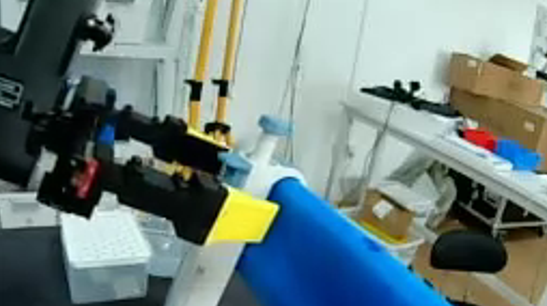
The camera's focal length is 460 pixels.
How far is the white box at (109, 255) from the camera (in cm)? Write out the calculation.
True size ≈ 10.7 cm
Edges: (66, 261), (150, 250)
Apparent size = √((150 - 66)² + (261 - 250)²) = 85 px
Distance = focal length · true size / apparent size = 460 · 10.7 / 85 = 57.9 cm
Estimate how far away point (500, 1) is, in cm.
291.2
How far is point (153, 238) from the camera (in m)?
0.683
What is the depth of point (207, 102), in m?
2.243
